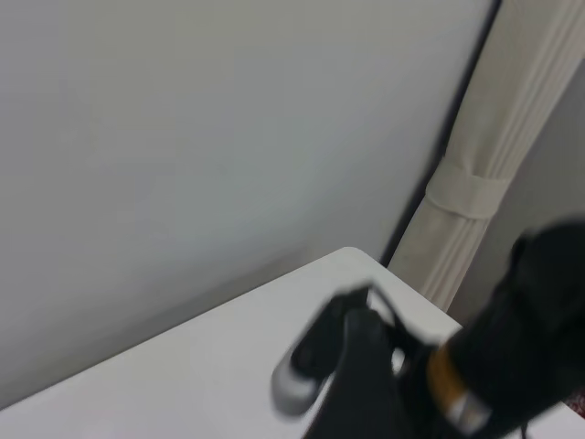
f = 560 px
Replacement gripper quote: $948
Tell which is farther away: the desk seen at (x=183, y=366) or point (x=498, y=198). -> Point (x=498, y=198)
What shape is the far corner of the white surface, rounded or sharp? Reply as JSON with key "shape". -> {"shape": "rounded"}
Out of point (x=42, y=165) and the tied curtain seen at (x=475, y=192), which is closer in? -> Point (x=42, y=165)
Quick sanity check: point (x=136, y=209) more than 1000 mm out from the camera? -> No
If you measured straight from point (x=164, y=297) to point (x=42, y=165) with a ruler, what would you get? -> Approximately 323 mm
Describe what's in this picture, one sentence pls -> A white tabletop sits against a plain pale wall next to a cream curtain, with blurry dark objects in the lower right foreground.
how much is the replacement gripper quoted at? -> The replacement gripper is quoted at $948.
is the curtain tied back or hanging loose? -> tied back
